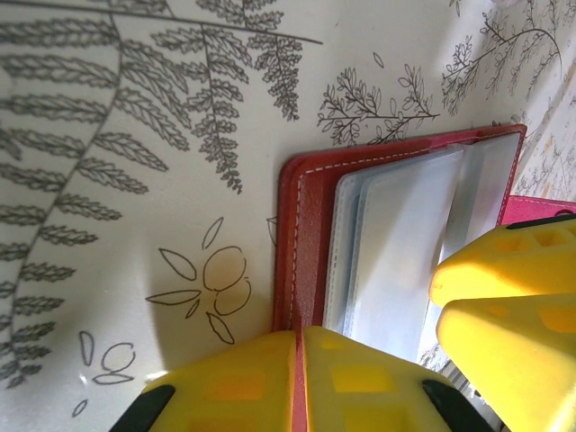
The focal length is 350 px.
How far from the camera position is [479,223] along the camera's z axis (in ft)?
0.534

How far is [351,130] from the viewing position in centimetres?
8.7

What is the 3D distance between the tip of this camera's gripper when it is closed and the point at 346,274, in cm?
2.3

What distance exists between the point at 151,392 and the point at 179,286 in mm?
19

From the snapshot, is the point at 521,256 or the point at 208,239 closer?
the point at 208,239

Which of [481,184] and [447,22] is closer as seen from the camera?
[447,22]

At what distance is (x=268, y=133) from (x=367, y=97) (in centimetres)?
3.3

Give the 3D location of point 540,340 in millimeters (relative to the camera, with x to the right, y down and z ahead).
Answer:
(59, 29, 82)

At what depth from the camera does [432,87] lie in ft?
0.357

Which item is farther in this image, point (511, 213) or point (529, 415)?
point (511, 213)

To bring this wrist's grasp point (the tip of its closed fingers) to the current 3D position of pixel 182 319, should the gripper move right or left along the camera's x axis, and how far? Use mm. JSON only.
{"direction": "left", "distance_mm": 23}

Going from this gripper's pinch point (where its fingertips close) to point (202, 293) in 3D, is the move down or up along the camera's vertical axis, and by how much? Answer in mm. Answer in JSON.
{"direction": "up", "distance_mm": 19}

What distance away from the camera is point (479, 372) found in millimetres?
97

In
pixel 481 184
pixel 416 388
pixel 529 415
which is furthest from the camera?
pixel 481 184

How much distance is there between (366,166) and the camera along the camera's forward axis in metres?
0.093

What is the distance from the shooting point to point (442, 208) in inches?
4.98

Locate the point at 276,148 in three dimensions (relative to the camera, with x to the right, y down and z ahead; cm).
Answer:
(-0.3, -1.4, 7.2)

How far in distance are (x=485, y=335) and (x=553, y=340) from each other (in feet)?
0.051

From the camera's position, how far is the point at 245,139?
2.60 inches

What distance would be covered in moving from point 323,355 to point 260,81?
5.6 centimetres

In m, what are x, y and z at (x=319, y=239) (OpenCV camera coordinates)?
(0.007, 0.006, 0.087)

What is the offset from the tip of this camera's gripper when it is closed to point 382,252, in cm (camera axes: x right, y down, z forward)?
(2.6, -2.4, 1.2)

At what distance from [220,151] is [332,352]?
0.048m

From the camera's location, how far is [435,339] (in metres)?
0.194

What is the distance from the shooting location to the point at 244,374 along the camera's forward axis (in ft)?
0.230

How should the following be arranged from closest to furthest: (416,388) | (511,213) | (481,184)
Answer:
1. (416,388)
2. (481,184)
3. (511,213)

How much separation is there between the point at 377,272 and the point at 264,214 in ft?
0.159
